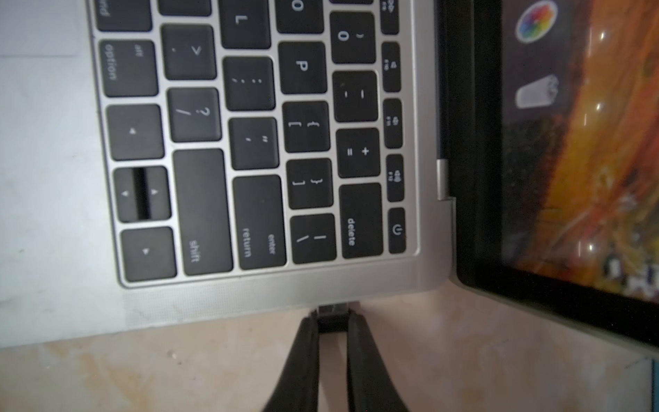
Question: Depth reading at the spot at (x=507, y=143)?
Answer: 7.8 centimeters.

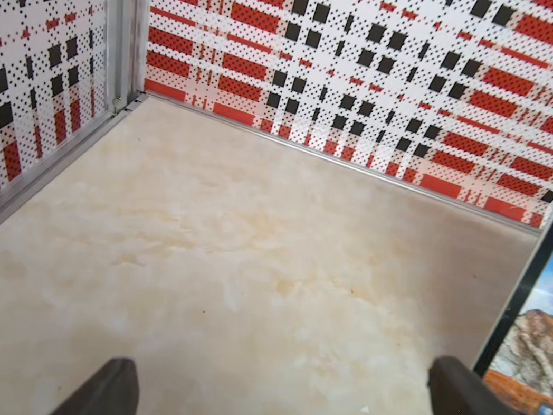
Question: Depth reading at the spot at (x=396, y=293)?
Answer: 37.1 centimeters.

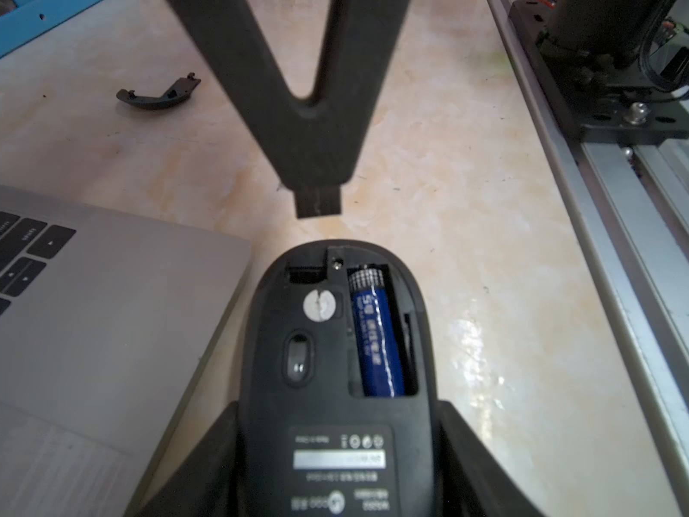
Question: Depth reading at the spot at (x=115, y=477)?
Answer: 9.1 centimeters.

